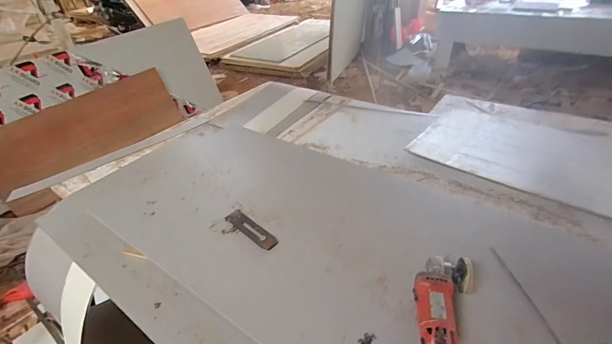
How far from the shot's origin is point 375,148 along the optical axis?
3.915 ft

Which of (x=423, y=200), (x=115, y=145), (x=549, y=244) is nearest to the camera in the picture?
(x=549, y=244)

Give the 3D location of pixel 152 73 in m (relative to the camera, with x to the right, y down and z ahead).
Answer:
(-1.269, -0.815, 2.541)

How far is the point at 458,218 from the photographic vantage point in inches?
31.39

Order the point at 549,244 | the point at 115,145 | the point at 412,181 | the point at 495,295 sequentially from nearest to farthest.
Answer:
the point at 495,295 → the point at 549,244 → the point at 412,181 → the point at 115,145

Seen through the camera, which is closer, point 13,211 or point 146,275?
point 146,275

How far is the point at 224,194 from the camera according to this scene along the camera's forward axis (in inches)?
35.49

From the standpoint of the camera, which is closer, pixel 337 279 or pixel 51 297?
pixel 337 279

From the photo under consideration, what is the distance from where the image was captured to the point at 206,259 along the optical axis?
0.74 m

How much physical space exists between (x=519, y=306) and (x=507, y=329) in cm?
5.9

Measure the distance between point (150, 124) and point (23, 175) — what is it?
895 mm

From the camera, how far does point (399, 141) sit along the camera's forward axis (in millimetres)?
1205

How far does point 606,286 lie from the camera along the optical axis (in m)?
0.63

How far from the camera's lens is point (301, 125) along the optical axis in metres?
1.36

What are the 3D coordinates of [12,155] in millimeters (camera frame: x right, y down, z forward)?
(-1987, -109, 2081)

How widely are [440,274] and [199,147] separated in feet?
2.90

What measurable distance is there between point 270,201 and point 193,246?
9.15 inches

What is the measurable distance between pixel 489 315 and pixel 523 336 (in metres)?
0.06

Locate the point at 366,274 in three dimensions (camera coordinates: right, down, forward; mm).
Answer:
(131, 223, 667)

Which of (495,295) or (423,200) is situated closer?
(495,295)

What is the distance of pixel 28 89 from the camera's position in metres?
2.05

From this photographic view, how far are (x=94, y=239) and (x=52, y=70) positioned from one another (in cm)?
198.1

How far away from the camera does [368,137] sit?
125.1 cm
